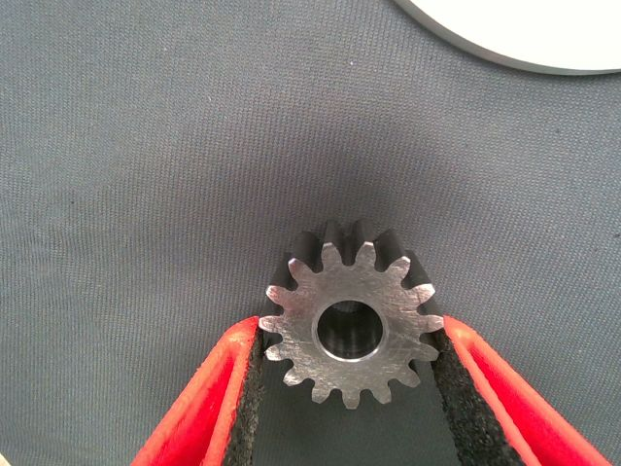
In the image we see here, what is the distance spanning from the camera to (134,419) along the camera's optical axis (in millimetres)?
123

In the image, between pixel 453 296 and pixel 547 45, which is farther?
pixel 453 296

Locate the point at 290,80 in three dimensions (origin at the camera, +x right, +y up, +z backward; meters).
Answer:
(-0.005, 0.038, -0.093)

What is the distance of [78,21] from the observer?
9.5cm

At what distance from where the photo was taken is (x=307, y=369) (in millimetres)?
85

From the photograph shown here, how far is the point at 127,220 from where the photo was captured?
0.349ft

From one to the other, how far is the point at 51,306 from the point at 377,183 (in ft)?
0.348

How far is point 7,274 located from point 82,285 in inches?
0.95

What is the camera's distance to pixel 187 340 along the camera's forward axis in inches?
4.51

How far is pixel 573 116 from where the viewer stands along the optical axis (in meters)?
0.090

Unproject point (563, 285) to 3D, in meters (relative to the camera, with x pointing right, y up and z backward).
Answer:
(0.069, -0.014, -0.101)

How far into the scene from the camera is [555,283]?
101 millimetres

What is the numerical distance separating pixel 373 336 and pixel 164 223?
6.5 centimetres

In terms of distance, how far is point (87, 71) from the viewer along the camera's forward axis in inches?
3.84

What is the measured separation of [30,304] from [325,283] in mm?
99

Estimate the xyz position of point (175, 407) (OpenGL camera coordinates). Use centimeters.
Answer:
(-2.4, -3.0, -6.5)

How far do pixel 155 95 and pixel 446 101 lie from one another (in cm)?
7.4

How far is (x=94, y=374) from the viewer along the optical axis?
12.0cm

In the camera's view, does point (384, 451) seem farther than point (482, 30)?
Yes

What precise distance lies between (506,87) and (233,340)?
8.7 cm

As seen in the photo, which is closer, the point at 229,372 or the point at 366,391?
the point at 229,372
